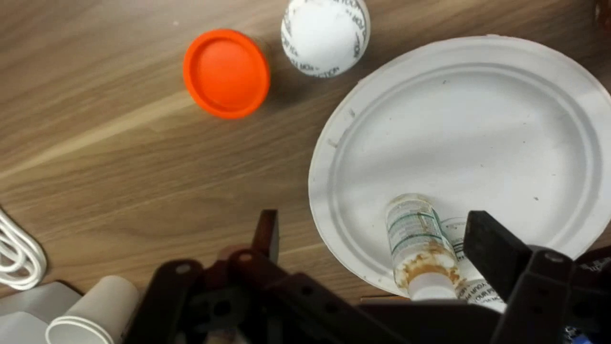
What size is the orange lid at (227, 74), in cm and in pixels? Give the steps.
True size ~ 5.0 cm
Edges: (199, 37), (254, 110)
Size in pixels = sqrt((254 - 199)**2 + (110 - 37)**2) = 91 px
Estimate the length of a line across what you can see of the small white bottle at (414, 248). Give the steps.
True size ~ 3.8 cm
Edges: (390, 252), (449, 243)
Size in pixels = sqrt((449 - 390)**2 + (252 - 243)**2) = 60 px
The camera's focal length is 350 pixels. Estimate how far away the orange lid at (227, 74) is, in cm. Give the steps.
Distance from the camera = focal length * true size / size in pixels = 350 * 5.0 / 91 = 19.2 cm
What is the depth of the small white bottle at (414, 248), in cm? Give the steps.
Distance from the camera = focal length * true size / size in pixels = 350 * 3.8 / 60 = 22.2 cm
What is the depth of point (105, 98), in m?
0.279
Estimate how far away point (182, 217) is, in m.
0.323
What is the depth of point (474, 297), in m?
0.221
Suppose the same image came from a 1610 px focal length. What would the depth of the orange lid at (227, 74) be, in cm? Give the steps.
Distance from the camera = focal length * true size / size in pixels = 1610 * 5.0 / 91 = 88.5 cm
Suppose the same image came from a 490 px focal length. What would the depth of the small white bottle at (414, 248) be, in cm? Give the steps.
Distance from the camera = focal length * true size / size in pixels = 490 * 3.8 / 60 = 31.0 cm
